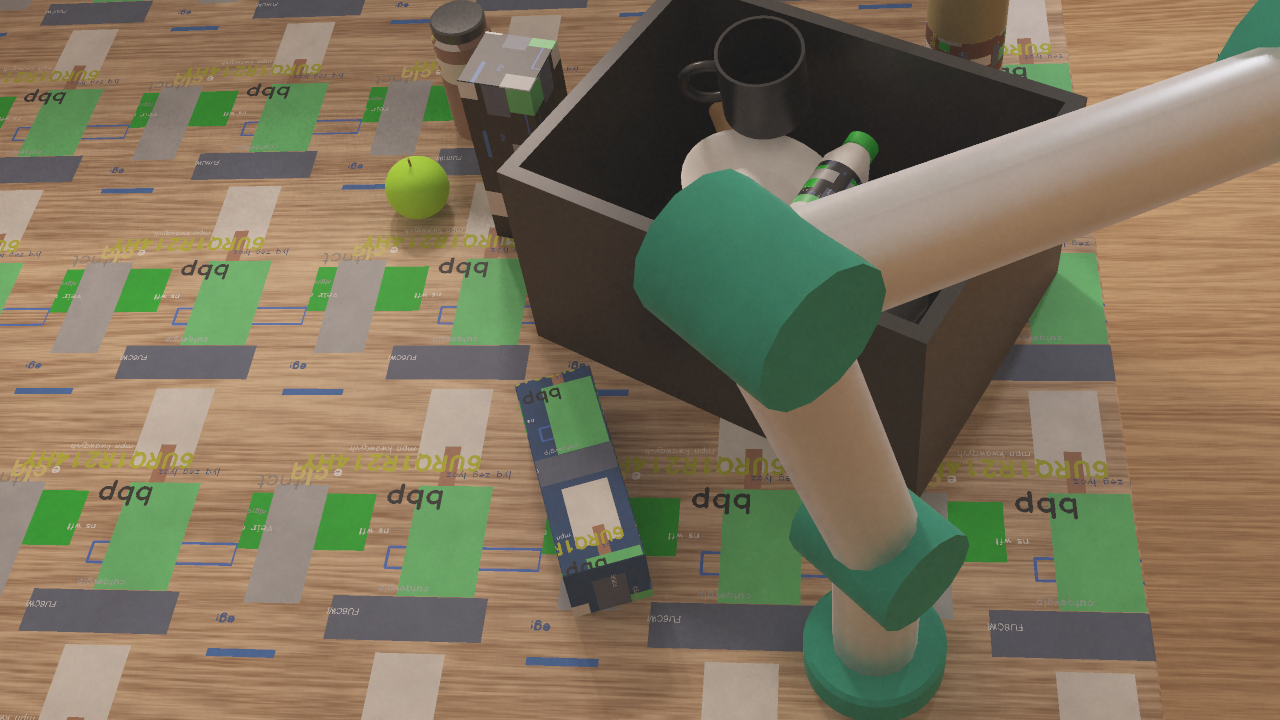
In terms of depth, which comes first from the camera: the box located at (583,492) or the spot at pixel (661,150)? The closer one is the box located at (583,492).
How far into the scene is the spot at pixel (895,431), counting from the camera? Roughly 1.19 m from the viewpoint.
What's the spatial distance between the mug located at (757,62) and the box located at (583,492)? About 0.44 m.
